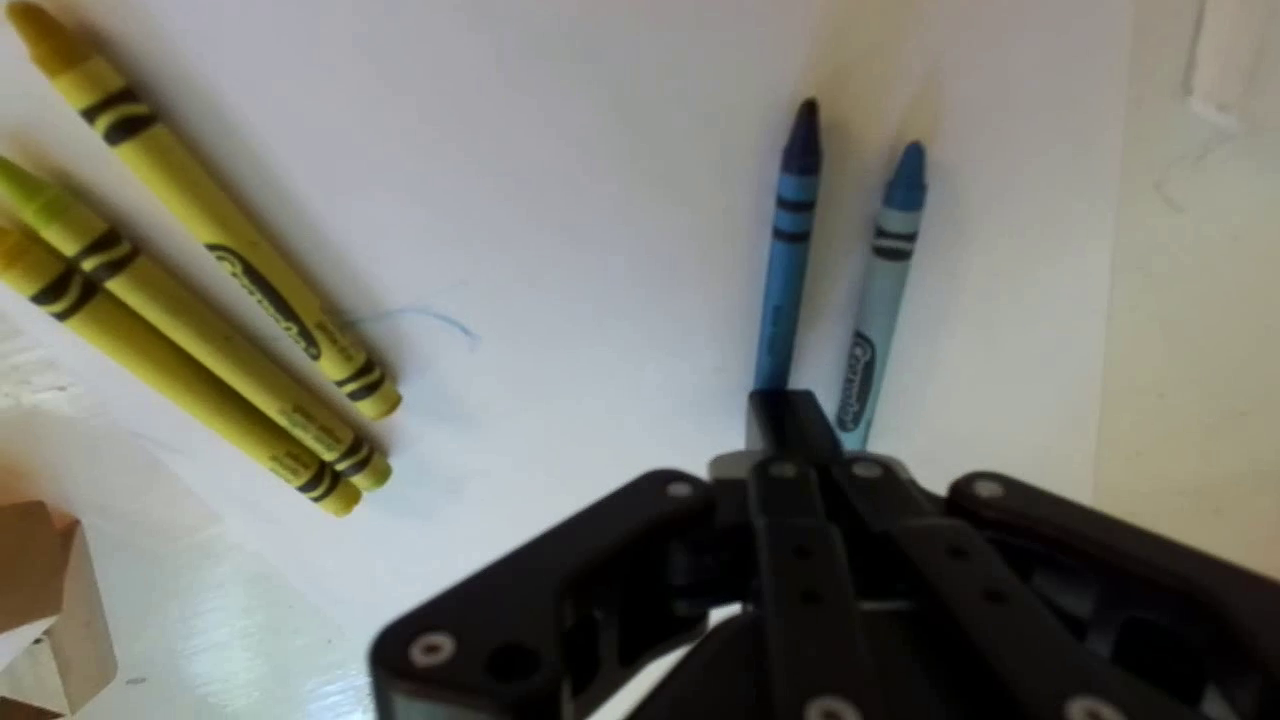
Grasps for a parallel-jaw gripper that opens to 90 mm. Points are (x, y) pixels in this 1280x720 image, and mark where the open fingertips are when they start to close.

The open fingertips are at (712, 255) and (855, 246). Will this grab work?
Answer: Yes

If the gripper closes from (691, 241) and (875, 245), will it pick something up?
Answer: Yes

